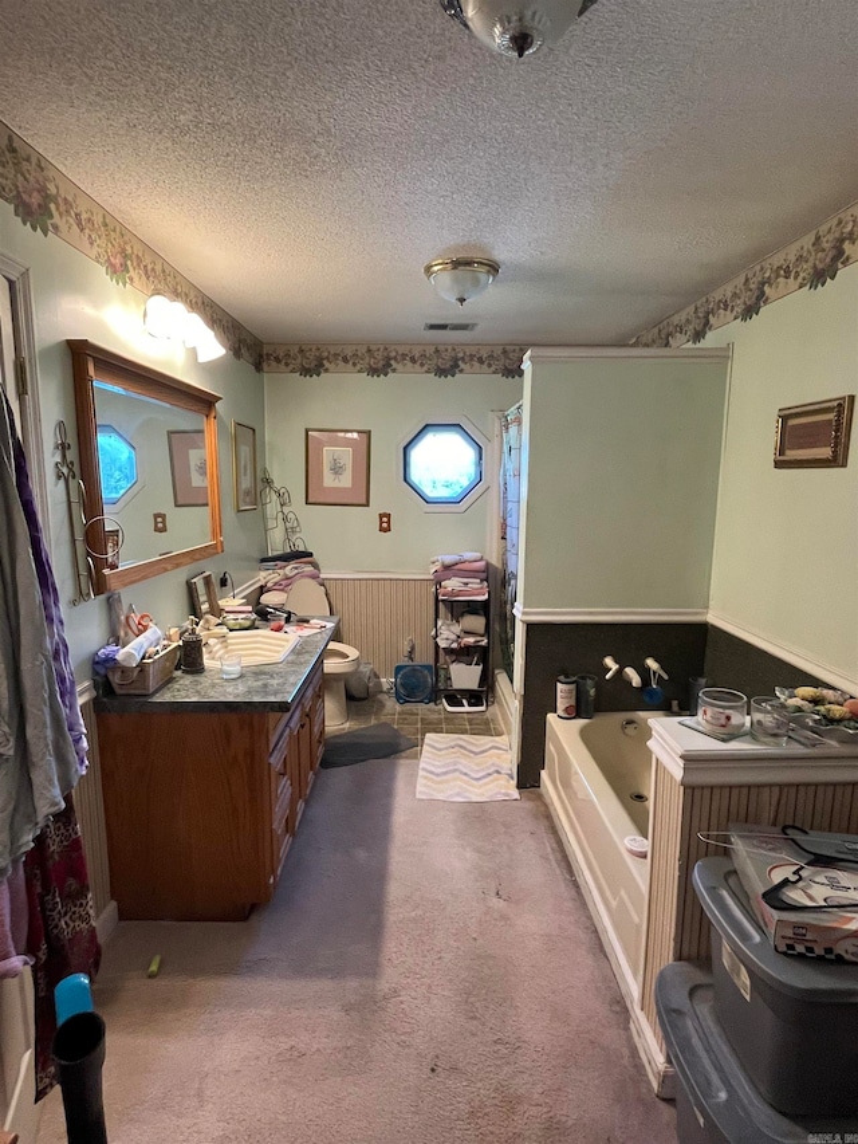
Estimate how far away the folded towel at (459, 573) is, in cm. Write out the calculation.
Opposite edges: (432, 575), (487, 571)
Actual size ≈ 35.1 cm
Size in pixels = √((487 − 432)² + (575 − 571)²) = 55 px
Focal length ≈ 600 px
Depth = focal length × actual size ÷ size in pixels = 600 × 35.1 ÷ 55 = 382.9 cm
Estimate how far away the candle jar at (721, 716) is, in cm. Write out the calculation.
Opposite edges: (721, 687), (721, 739)
Actual size ≈ 12.9 cm
Size in pixels = 739 − 687 = 52 px
Depth = focal length × actual size ÷ size in pixels = 600 × 12.9 ÷ 52 = 148.8 cm
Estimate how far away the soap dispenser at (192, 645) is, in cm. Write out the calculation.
Opposite edges: (191, 616), (195, 674)
Actual size ≈ 21.6 cm
Size in pixels = √((195 − 191)² + (674 − 616)²) = 58 px
Depth = focal length × actual size ÷ size in pixels = 600 × 21.6 ÷ 58 = 223.4 cm
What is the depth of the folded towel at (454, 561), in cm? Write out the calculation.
Opposite edges: (429, 565), (484, 560)
Actual size ≈ 36.1 cm
Size in pixels = √((484 − 429)² + (565 − 560)²) = 55 px
Depth = focal length × actual size ÷ size in pixels = 600 × 36.1 ÷ 55 = 393.8 cm
